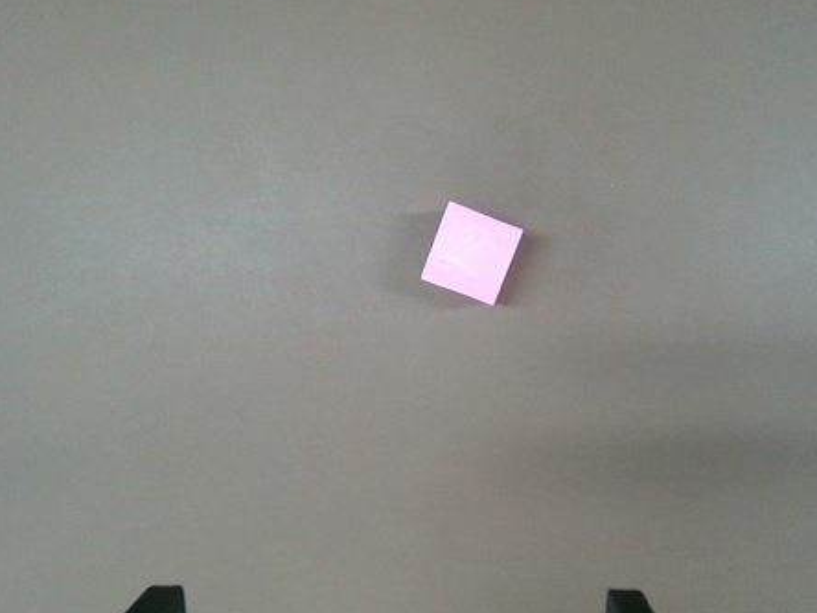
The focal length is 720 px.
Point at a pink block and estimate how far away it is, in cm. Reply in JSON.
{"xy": [473, 251], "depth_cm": 54.4}
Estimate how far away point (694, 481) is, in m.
0.612
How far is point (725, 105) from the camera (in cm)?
58.1
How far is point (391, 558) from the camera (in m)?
0.632
